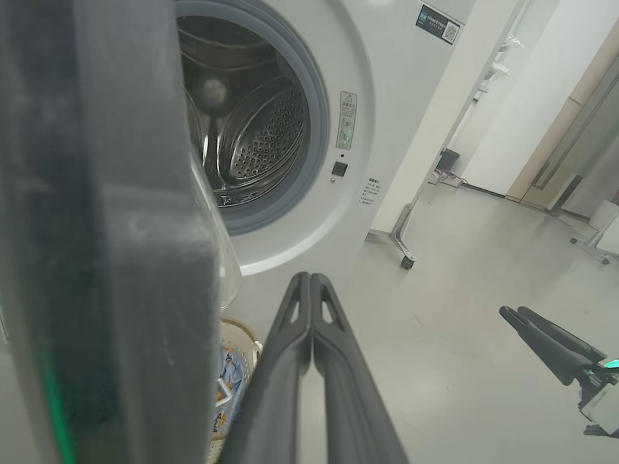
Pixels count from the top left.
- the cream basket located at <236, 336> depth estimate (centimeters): 57
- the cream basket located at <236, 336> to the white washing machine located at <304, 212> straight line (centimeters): 25
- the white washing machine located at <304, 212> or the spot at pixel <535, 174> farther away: spot at pixel <535, 174>
